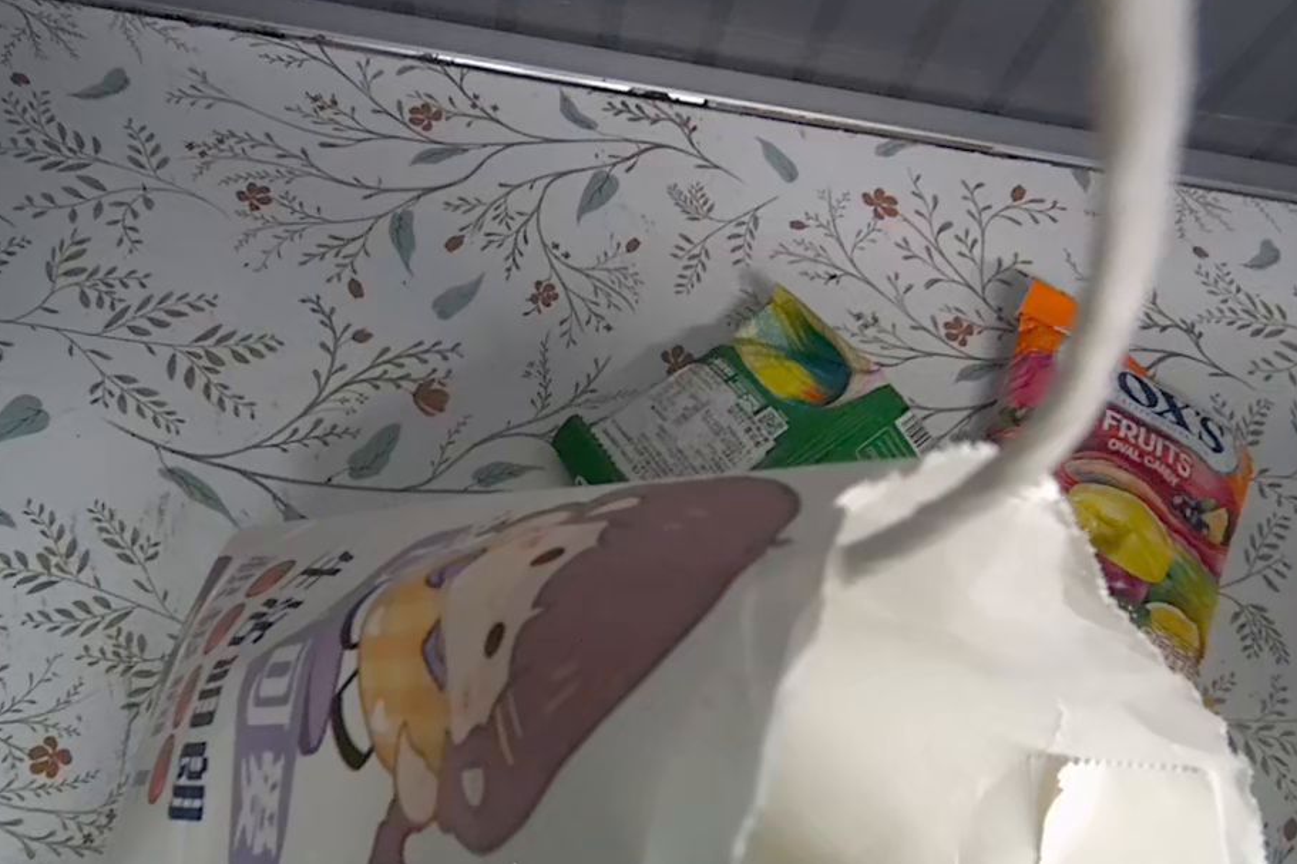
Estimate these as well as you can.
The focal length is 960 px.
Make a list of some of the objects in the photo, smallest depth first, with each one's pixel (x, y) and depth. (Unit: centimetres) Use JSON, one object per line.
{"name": "orange snack packet", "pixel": [1158, 488], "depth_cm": 41.7}
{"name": "green snack packet", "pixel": [783, 390], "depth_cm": 41.9}

